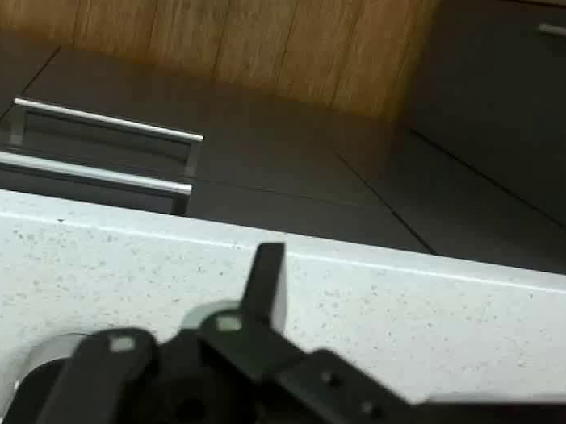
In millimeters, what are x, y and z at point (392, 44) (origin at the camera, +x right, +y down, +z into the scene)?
(242, -369, 1280)

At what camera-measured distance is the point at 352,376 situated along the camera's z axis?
0.308 ft

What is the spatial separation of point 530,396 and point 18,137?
0.49 metres

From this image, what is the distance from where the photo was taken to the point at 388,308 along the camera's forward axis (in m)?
0.45

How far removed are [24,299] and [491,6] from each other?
3.023ft

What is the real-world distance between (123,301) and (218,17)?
2.982 ft

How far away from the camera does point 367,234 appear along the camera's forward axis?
53.2 centimetres

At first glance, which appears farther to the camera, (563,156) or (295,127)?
(295,127)

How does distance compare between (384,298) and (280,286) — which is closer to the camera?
(280,286)

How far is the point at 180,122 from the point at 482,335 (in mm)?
457

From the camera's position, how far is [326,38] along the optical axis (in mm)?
1246

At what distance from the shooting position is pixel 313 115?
44.27 inches

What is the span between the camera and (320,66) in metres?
1.27

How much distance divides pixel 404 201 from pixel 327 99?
0.66 meters

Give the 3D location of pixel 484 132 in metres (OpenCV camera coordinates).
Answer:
(0.336, -0.133, 0.961)

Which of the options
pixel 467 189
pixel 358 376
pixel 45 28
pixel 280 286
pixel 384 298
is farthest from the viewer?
pixel 45 28

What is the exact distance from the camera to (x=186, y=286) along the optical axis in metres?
0.40

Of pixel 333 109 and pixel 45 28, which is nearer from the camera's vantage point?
pixel 45 28

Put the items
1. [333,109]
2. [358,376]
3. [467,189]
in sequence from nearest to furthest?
[358,376] < [467,189] < [333,109]

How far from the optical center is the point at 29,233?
368 mm

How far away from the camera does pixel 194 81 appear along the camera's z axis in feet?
3.69

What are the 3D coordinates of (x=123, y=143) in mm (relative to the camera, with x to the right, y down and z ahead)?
(-146, -64, 559)

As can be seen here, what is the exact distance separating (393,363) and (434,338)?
38 mm
